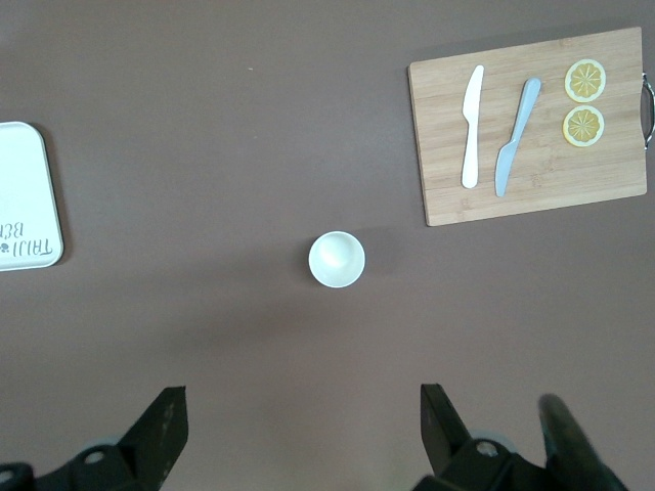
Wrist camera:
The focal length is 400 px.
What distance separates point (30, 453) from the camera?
65.8 cm
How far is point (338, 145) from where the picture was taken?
59.7 cm
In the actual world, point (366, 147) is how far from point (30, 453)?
74.9 cm
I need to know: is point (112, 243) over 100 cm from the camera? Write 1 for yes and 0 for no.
0
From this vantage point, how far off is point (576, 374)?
64.1 cm
